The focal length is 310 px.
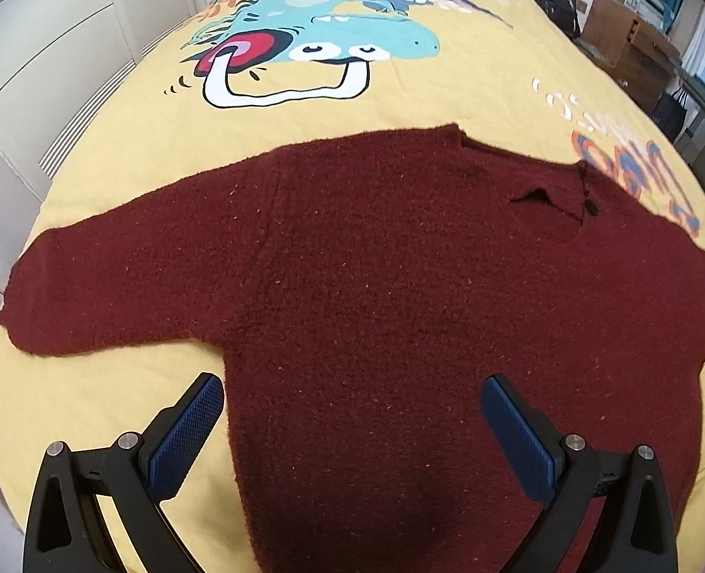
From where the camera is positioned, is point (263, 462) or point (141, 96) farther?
point (141, 96)

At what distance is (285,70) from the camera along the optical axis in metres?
0.354

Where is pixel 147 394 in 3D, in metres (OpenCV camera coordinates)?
(-0.158, 0.083, 0.186)

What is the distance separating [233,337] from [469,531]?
0.212 meters

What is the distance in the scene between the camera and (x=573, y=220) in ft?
0.779

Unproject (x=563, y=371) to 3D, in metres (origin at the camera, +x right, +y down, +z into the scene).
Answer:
(0.159, 0.064, 0.184)

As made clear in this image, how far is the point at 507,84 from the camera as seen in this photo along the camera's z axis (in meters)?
0.354

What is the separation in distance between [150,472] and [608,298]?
32.3cm

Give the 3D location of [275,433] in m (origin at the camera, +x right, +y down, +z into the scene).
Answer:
(-0.048, 0.092, 0.172)

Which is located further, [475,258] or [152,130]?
[152,130]

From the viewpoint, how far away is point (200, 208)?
0.234 m

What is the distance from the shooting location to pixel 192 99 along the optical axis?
1.124ft

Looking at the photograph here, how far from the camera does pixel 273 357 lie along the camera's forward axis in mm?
189

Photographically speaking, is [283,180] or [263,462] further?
[283,180]

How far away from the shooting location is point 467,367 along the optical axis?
0.189 metres

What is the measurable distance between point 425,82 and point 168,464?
17.75 inches

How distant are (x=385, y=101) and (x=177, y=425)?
0.365 m

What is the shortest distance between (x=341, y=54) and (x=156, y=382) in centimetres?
49.1

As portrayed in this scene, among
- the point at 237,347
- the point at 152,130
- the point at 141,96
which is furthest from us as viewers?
the point at 141,96

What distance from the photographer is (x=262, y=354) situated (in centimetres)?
18.9

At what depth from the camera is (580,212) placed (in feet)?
0.786

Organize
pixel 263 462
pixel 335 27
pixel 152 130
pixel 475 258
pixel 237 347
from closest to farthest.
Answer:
pixel 263 462 < pixel 237 347 < pixel 475 258 < pixel 152 130 < pixel 335 27

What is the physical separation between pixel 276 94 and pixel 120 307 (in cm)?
30.7
